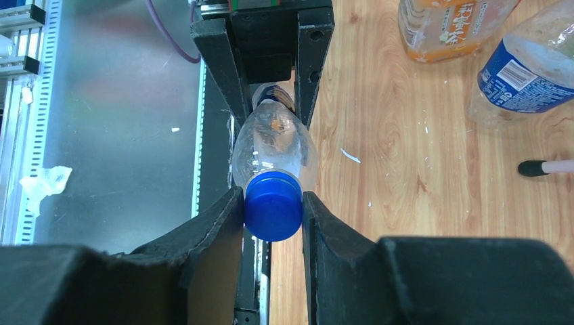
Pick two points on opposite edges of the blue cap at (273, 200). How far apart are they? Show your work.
True span: about 3.4 cm
Edge pixels: (273, 170), (273, 241)
Span in pixels = 241 - 170 = 71 px
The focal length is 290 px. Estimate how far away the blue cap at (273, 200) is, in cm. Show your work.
Depth = focal length * true span / span in pixels = 290 * 3.4 / 71 = 13.9 cm
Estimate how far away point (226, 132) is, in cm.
46.2
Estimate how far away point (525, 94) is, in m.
0.27
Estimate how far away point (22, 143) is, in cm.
58.0
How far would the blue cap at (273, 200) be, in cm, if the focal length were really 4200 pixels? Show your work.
Depth = focal length * true span / span in pixels = 4200 * 3.4 / 71 = 201.1 cm
